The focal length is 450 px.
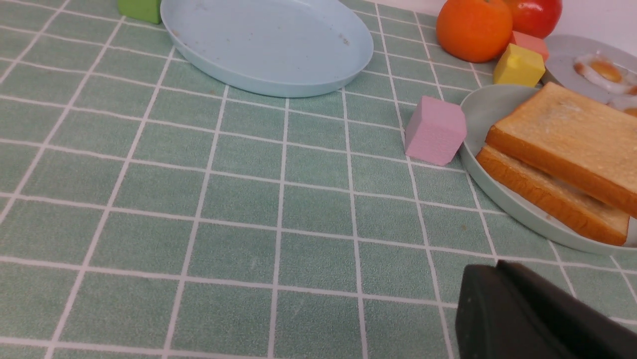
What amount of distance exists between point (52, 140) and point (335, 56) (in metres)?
0.257

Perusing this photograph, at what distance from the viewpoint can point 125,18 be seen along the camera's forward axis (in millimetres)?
410

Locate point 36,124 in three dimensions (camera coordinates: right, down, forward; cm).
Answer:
(-18.5, -3.9, 29.3)

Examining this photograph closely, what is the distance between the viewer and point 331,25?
1.569ft

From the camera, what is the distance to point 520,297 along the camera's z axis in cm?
9.9

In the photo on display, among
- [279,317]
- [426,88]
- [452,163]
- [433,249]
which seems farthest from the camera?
[426,88]

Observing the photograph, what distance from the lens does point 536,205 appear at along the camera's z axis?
348 mm

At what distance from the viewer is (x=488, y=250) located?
31.5 centimetres

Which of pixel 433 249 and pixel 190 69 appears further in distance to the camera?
pixel 190 69

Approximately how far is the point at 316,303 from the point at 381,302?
0.040 metres

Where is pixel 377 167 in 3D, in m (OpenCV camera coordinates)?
(0.044, -0.014, 0.351)

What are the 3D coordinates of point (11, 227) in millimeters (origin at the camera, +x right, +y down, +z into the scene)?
(-164, 22, 238)

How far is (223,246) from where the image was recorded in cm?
26.4

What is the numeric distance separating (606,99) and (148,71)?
18.96 inches

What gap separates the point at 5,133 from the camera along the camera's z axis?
28.1 cm

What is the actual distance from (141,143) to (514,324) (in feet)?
0.900

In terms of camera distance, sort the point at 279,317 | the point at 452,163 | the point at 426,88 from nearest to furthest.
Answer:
the point at 279,317, the point at 452,163, the point at 426,88

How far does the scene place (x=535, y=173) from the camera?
0.338 metres

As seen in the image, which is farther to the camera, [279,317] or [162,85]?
[162,85]

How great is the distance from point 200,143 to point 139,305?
13.1 cm

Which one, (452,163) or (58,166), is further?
(452,163)

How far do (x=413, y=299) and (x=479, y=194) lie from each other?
0.412ft

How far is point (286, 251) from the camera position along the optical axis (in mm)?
273
